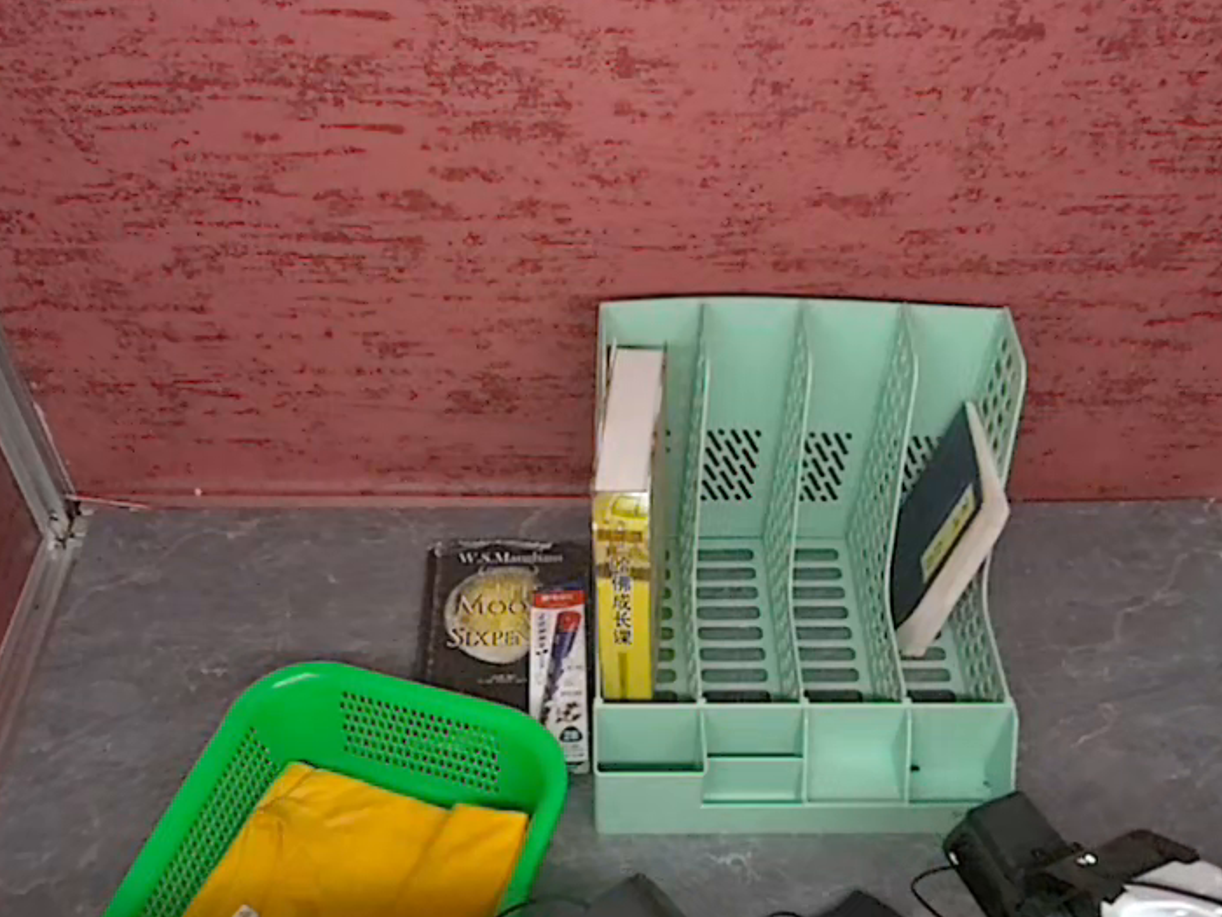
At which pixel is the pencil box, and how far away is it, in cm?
(559, 622), 109.4 cm
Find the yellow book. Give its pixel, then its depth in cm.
(624, 488), 86.7 cm
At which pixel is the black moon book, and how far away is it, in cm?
(479, 589), 113.9 cm
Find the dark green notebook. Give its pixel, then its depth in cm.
(952, 507), 102.8 cm
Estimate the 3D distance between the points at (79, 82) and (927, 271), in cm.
68.3
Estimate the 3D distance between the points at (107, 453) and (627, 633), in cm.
58.5
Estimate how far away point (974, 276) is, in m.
1.07
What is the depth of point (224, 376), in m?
1.16
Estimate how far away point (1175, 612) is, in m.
1.16
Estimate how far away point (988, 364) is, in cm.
103.0
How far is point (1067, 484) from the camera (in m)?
1.26
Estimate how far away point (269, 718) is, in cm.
97.2
